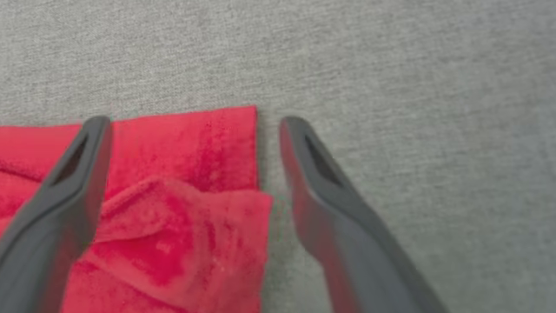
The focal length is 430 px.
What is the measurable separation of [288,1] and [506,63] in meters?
0.083

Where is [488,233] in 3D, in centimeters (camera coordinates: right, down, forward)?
(6.6, 2.4, 15.3)

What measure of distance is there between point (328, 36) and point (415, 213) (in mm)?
73

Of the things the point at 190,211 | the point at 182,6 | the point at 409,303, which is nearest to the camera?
the point at 409,303

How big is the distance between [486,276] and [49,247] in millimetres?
133

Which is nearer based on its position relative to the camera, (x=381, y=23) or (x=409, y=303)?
(x=409, y=303)

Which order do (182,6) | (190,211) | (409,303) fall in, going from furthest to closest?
(182,6) → (190,211) → (409,303)

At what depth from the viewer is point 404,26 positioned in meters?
0.172

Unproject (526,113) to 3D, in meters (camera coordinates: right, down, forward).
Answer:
(0.083, -0.015, 0.161)

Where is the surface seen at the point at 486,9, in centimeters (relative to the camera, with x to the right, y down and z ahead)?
(7.7, -5.6, 17.1)

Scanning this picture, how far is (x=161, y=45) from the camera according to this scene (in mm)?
181

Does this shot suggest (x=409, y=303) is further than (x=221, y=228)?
No

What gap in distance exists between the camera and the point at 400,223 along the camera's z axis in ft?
0.515

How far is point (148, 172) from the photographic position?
0.158 metres

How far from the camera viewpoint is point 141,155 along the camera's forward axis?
0.160m

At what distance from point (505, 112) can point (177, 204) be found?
118 mm

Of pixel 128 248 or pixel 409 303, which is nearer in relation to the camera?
pixel 409 303

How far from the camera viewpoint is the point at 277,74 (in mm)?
173

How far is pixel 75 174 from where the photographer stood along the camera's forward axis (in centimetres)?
8.1

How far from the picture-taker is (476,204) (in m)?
0.156

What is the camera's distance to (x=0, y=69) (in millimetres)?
189

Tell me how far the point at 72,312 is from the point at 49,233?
101 millimetres

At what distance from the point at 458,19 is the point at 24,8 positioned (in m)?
0.205
